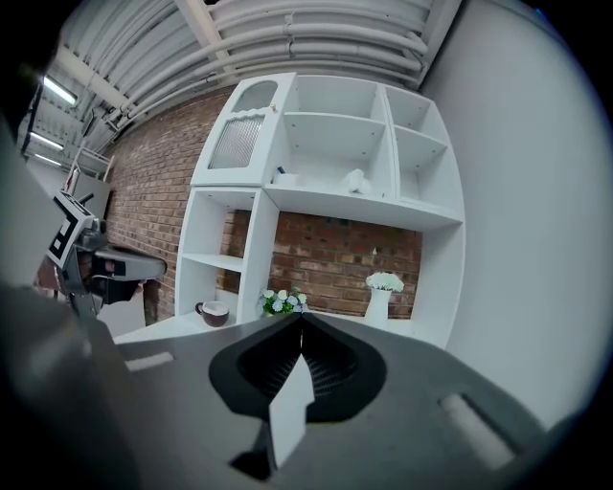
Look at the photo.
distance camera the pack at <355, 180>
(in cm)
37.5 centimeters
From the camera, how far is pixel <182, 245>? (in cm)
41.8 centimeters
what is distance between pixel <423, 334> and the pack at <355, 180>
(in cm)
66.1 centimeters
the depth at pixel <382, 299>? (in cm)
46.5 centimeters
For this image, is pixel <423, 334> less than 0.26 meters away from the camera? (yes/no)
no
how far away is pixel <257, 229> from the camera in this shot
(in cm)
42.6 centimeters
